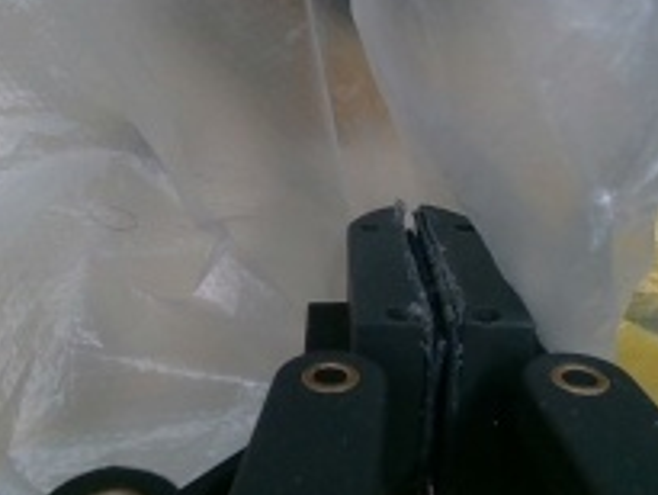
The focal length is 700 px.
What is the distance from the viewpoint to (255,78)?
16.6cm

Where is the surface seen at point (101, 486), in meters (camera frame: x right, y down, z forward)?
(-0.019, 0.020, 0.060)

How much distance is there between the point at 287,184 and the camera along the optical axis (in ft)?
0.550

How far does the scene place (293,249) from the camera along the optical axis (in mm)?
166

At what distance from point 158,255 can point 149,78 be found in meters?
0.045

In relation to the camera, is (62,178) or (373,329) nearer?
(373,329)

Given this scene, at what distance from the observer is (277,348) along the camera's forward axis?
16.1 centimetres

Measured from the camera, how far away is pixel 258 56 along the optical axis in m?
0.165

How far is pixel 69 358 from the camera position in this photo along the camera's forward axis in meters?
0.163

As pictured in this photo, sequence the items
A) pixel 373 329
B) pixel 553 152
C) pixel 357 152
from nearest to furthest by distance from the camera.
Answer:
pixel 373 329 → pixel 553 152 → pixel 357 152

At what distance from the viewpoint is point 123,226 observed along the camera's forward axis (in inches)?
6.83

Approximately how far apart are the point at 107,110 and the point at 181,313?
58 millimetres

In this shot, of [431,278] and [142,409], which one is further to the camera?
[142,409]

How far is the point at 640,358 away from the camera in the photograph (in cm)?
14.4

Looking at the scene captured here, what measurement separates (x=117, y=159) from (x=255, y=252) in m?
0.045

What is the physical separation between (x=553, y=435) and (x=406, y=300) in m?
0.025

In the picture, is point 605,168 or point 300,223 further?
point 300,223

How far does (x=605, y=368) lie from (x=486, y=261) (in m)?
0.022

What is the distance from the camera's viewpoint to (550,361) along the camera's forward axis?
0.076 metres

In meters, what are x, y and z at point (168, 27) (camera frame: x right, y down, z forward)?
(-0.039, -0.054, 0.170)

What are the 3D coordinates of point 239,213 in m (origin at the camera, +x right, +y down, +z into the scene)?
(-0.022, -0.008, 0.171)

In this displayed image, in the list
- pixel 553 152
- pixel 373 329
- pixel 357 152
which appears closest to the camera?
pixel 373 329

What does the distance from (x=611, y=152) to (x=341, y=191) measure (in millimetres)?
60
